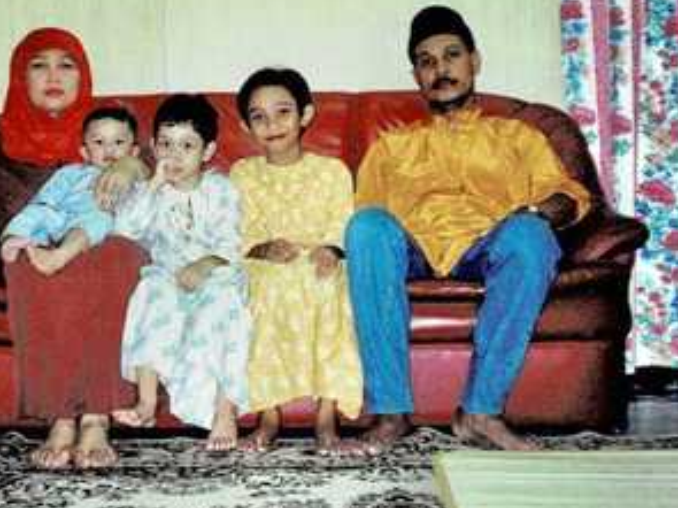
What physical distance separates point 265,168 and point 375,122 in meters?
0.58

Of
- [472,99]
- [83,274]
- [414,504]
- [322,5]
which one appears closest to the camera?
[414,504]

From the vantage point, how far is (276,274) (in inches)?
114

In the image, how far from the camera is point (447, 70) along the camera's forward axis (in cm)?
327

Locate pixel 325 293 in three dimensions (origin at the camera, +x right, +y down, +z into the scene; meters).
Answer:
(-0.04, 0.10, 2.90)

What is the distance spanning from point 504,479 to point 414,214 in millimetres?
1401

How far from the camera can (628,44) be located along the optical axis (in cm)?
391

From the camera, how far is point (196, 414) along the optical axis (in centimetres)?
284

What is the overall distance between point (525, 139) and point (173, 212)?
1.01 meters

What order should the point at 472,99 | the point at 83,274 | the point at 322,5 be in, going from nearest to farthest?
the point at 83,274 < the point at 472,99 < the point at 322,5

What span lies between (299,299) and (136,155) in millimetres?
751

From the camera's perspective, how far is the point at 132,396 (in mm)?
2836

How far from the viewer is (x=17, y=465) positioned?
271cm

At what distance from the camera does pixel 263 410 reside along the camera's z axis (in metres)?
2.92

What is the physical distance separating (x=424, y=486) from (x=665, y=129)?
6.37 ft

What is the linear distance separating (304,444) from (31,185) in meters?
1.15

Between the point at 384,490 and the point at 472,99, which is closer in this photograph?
the point at 384,490

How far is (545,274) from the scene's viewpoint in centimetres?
290

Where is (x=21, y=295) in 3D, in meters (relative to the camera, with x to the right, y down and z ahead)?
(-0.79, 0.10, 2.80)

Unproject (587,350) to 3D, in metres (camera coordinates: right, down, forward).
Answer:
(0.63, 0.25, 3.05)

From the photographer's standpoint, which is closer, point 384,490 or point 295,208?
point 384,490

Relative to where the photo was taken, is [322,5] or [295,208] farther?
[322,5]

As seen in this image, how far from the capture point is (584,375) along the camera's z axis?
120 inches
